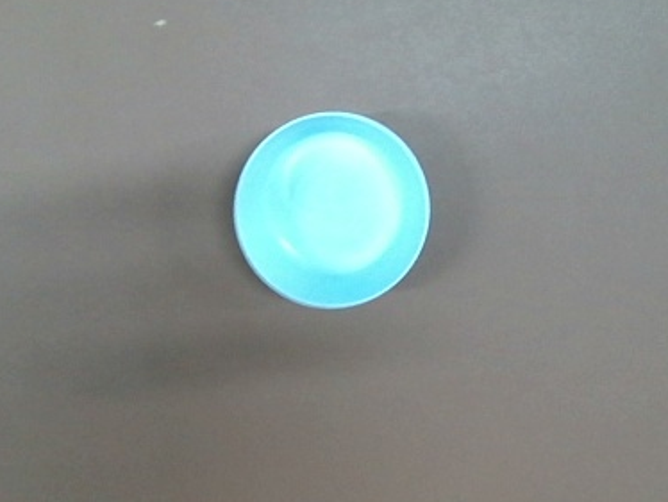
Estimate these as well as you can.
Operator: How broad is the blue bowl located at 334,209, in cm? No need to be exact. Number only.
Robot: 12
